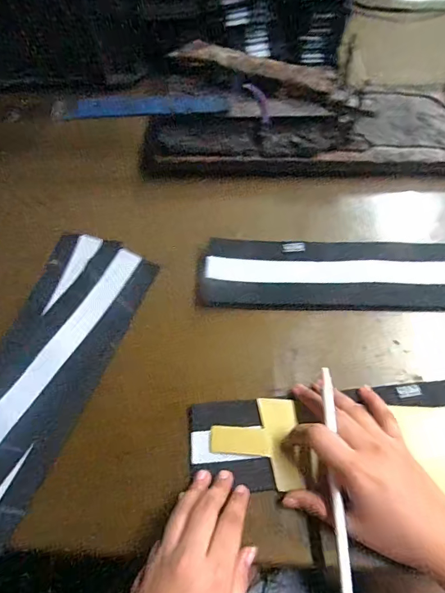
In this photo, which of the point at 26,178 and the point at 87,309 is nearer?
the point at 87,309

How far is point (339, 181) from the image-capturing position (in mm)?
502

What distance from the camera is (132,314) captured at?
0.42m

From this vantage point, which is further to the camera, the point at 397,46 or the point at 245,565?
the point at 397,46

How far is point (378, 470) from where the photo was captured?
0.29 metres

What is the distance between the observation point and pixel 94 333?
1.337 ft

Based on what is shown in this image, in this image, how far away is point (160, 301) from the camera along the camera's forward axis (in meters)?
0.43

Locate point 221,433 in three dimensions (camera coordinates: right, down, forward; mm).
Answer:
(-1, 124, 356)

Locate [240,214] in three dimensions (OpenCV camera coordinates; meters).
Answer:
(0.022, -0.099, 0.490)

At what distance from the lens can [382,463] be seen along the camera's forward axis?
0.956 ft

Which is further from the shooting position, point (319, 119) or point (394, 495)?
point (319, 119)

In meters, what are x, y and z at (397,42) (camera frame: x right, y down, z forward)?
(0.321, -0.466, 0.750)

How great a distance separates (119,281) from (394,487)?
0.32 m

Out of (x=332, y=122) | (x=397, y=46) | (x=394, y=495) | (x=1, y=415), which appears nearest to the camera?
(x=394, y=495)

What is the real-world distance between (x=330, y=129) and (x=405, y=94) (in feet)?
0.46

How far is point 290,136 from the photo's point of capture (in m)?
0.49

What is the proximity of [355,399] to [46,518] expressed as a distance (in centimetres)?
29.2

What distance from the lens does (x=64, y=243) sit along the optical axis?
47.0 cm

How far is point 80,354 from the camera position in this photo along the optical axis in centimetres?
39.8

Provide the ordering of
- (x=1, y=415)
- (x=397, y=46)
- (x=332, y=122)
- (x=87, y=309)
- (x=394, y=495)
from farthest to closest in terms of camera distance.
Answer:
(x=397, y=46)
(x=332, y=122)
(x=87, y=309)
(x=1, y=415)
(x=394, y=495)

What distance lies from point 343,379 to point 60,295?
30.8 cm

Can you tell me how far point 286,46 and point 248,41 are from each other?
0.183ft

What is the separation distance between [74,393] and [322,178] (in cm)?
38.0
